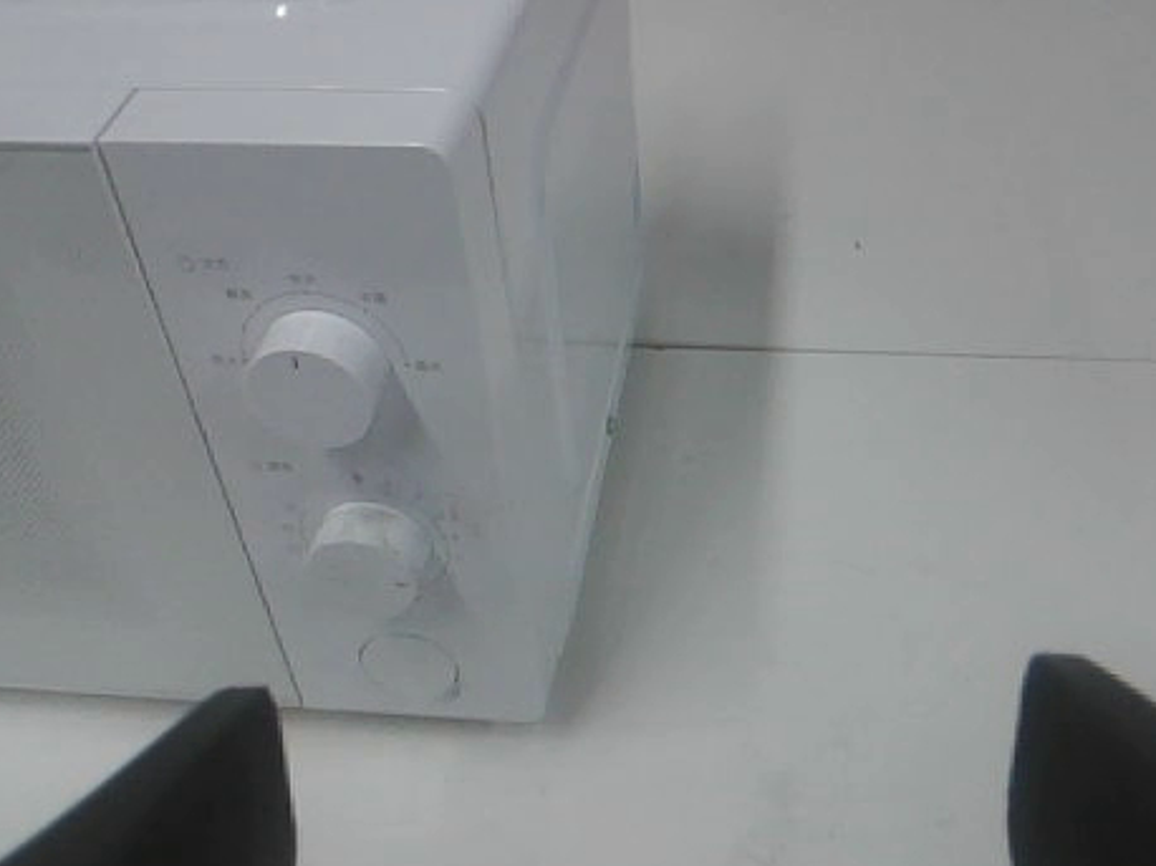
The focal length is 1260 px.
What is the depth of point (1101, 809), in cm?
10.2
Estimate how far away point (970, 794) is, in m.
0.380
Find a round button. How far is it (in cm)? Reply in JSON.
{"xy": [314, 372], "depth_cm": 29.1}
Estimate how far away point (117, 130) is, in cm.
27.5
